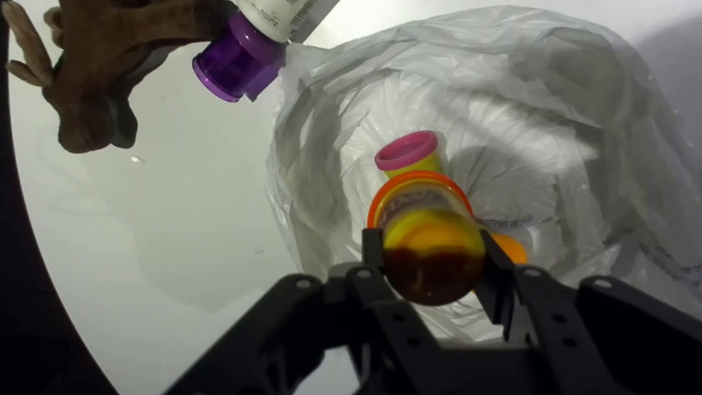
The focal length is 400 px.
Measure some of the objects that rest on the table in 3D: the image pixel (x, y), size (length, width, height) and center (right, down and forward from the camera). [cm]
1. purple plastic container: [242, 61]; [5.8, 4.3, 4.9]; [-8.1, -10.8, 31.7] cm

